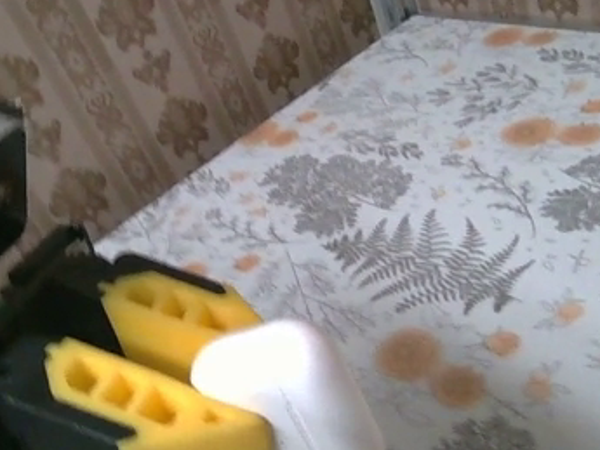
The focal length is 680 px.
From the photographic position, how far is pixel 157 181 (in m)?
0.771

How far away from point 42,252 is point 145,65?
0.530 metres

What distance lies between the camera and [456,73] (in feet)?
2.237

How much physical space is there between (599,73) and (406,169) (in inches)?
7.27

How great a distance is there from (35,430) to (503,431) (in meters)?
0.267

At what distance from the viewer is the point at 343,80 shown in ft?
2.489

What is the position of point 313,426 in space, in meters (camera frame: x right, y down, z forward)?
(0.003, 0.053, 0.179)

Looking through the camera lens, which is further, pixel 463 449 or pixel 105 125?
pixel 105 125

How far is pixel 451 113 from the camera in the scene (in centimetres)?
62.9

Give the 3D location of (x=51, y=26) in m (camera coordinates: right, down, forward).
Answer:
(-0.244, -0.194, 0.650)

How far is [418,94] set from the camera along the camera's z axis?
0.677m

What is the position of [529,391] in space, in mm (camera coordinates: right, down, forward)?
(125, 92, 380)

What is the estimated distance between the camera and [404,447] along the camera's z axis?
0.378 metres

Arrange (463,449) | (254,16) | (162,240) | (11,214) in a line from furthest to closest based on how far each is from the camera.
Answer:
(254,16) > (162,240) > (463,449) > (11,214)

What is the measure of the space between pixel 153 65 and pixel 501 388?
20.01 inches

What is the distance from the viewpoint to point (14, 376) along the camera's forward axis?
17.9 cm

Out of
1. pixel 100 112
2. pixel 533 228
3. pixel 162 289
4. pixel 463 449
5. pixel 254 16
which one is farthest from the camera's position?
pixel 254 16

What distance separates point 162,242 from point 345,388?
0.468 meters

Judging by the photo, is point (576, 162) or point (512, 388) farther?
point (576, 162)

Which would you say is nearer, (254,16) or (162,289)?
(162,289)

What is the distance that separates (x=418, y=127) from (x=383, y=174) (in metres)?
0.072

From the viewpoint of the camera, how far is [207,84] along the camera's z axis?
77.2 centimetres

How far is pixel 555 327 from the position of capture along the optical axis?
1.339 ft
